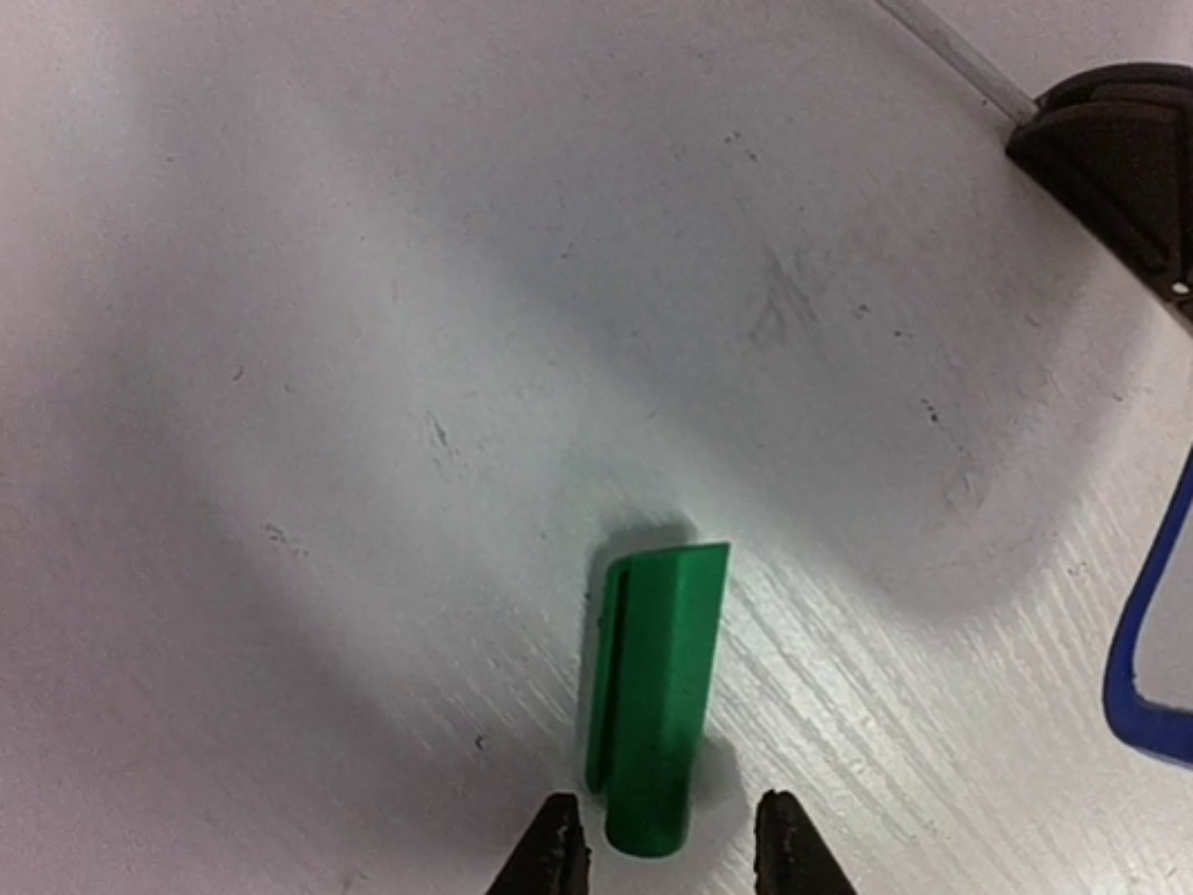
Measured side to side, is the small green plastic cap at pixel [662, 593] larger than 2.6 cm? nope
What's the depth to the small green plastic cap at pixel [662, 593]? 9.5 cm
